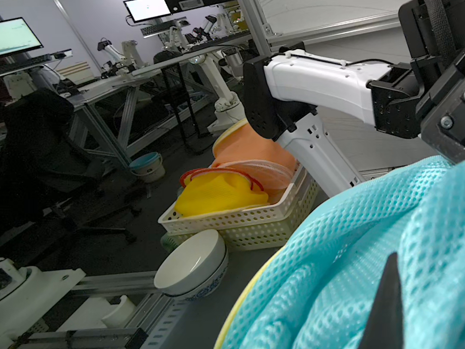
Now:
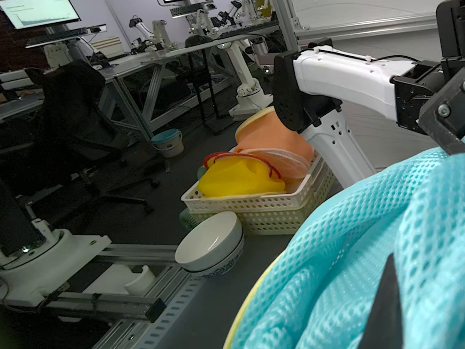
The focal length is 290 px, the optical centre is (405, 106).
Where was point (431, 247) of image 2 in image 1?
moved
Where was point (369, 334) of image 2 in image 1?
on the gripper
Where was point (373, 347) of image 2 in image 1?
on the gripper
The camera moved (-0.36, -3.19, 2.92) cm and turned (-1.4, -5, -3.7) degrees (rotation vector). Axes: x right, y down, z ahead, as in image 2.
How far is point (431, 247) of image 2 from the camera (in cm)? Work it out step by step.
In image 1: it moved, so can't triangulate
Depth ≈ 8.0 cm
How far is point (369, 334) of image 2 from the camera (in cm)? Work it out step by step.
In image 1: it moves with the camera, so can't triangulate
Depth ≈ 6.3 cm
